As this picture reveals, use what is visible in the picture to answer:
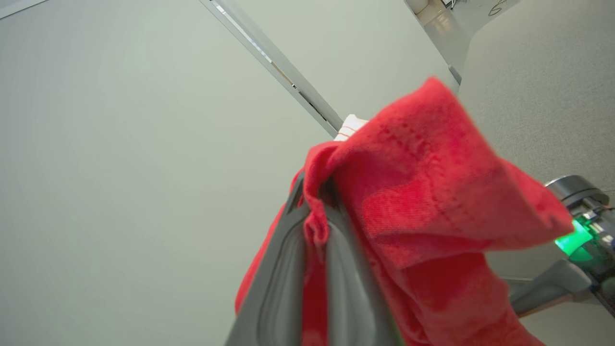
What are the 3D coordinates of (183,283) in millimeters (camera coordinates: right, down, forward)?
(-234, 225, 425)

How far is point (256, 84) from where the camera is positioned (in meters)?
0.59

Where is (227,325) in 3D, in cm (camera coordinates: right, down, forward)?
(-16.3, 32.4, 45.3)

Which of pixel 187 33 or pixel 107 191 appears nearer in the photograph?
pixel 107 191

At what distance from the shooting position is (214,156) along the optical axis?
501 mm

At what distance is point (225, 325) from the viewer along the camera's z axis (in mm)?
452

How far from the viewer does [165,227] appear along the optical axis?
1.404ft

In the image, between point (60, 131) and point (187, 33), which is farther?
point (187, 33)

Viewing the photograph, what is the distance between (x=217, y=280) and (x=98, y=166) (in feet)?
0.98

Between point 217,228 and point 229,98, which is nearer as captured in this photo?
point 217,228

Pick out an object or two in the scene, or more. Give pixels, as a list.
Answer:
- fabric (433,191)

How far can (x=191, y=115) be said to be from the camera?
0.49 m

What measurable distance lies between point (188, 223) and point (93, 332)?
21.5 centimetres

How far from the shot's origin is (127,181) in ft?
1.34

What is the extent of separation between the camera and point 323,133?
72.3 centimetres

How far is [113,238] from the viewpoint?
0.38 m

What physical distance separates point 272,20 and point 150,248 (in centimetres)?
65.6

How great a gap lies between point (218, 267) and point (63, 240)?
10.02 inches
